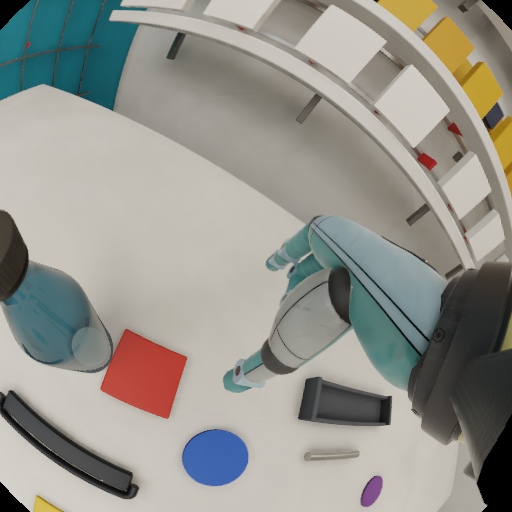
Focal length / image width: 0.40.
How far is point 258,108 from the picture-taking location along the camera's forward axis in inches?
39.70

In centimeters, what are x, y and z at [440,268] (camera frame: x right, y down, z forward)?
(168.8, 11.4, 134.4)

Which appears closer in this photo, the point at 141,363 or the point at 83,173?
the point at 141,363

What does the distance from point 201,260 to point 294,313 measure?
0.269m

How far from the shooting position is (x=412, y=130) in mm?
440

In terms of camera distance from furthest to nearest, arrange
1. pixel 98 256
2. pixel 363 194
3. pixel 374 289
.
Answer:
pixel 363 194 → pixel 98 256 → pixel 374 289

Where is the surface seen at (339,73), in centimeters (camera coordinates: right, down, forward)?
(24.9, -54.4, 40.4)

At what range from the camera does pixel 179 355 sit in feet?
0.756

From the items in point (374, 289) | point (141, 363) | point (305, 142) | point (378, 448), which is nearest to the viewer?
point (374, 289)

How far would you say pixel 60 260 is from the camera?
201 millimetres

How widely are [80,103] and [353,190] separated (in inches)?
59.14

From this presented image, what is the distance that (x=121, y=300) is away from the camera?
0.232m

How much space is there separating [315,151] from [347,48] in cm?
78.1

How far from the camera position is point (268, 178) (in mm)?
1324

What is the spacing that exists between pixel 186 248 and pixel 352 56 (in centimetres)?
70.0

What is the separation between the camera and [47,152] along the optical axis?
249 mm

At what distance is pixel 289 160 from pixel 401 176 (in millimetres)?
750

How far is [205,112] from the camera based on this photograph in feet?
3.557

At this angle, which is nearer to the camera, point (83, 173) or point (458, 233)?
point (83, 173)

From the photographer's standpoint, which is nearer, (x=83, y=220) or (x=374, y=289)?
(x=374, y=289)

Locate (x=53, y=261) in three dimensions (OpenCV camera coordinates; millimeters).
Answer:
(-291, 8, 193)

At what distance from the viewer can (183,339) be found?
0.822 feet

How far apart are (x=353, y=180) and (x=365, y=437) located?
4.288 feet
